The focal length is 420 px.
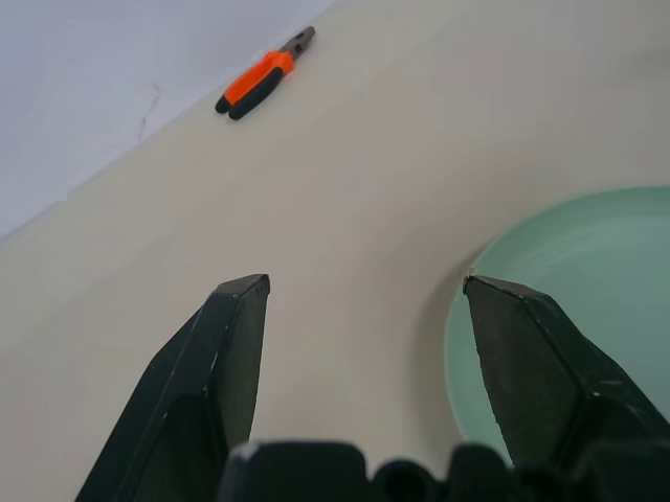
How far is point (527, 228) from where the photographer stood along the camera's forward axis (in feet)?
0.767

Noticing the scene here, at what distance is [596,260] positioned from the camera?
8.42 inches

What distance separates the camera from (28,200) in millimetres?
450

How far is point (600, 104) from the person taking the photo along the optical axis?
0.899 feet

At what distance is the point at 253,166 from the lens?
14.75 inches

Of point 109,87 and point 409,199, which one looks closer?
point 409,199

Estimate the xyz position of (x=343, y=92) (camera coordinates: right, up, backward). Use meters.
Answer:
(0.009, 0.156, -0.394)

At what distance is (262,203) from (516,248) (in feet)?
0.653

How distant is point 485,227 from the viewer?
0.249 metres

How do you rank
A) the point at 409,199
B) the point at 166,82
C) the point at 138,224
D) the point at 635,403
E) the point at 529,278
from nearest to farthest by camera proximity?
the point at 635,403, the point at 529,278, the point at 409,199, the point at 138,224, the point at 166,82

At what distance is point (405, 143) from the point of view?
12.62 inches

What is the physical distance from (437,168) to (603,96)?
0.394 feet

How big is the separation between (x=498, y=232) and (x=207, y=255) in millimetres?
213

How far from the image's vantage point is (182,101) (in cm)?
48.5

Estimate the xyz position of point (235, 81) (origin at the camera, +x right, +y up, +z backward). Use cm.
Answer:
(-11.1, 19.3, -45.5)

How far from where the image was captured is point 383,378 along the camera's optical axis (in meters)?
0.214

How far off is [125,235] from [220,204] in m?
0.102

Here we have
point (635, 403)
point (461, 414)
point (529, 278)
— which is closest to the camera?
point (635, 403)

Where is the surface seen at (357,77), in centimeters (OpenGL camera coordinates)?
(2.2, 17.3, -40.1)

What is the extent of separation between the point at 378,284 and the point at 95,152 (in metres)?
0.388

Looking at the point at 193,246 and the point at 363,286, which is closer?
the point at 363,286

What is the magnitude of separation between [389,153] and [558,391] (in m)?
0.274

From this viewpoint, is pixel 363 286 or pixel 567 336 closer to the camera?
pixel 567 336
